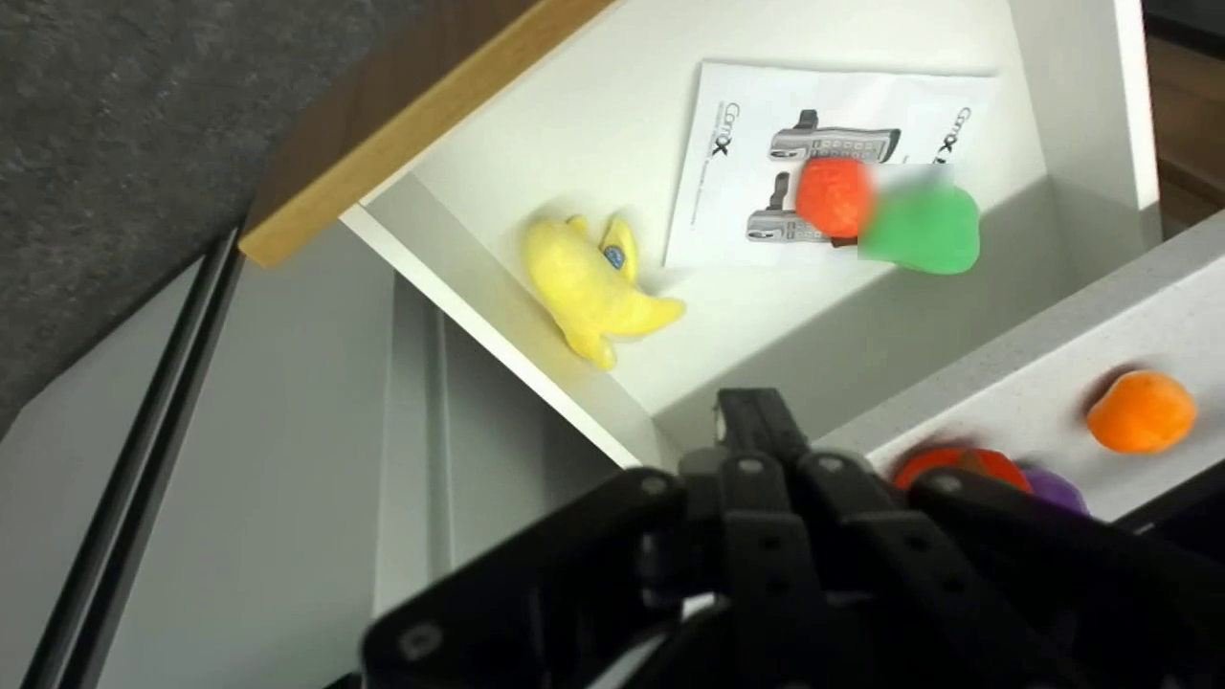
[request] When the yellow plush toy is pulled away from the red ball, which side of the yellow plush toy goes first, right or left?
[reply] left
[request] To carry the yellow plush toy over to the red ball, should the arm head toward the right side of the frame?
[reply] yes
